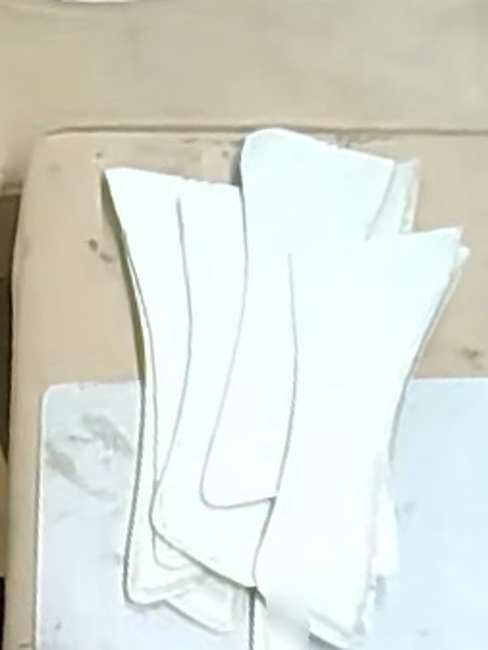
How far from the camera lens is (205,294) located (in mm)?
409

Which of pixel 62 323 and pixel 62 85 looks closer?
pixel 62 323

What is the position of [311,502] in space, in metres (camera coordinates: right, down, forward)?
(0.023, 0.060, 0.378)

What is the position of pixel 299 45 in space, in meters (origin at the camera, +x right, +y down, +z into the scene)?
(0.026, -0.128, 0.526)

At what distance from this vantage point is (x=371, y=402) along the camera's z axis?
0.40m

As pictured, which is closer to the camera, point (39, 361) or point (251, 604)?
point (251, 604)

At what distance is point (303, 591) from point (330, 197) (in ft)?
0.49

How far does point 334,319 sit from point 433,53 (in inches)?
7.38

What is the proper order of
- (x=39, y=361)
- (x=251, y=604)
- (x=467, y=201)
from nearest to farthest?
(x=251, y=604) → (x=39, y=361) → (x=467, y=201)

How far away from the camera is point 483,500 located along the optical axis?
396 millimetres

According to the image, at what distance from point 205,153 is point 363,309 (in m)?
0.10

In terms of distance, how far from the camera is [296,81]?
1.700 ft

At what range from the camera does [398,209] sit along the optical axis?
42.8 centimetres

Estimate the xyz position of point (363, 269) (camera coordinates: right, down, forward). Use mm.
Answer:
(44, -20, 417)

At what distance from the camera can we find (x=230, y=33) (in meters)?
0.52

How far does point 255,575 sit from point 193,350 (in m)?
0.08

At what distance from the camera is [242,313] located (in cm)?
40.6

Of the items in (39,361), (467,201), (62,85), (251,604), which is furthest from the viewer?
(62,85)

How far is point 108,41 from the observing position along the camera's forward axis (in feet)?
1.71

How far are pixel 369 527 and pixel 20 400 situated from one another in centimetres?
13.1

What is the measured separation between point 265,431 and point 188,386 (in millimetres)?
31

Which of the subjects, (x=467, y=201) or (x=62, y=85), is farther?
(x=62, y=85)

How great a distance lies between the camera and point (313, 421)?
390 millimetres
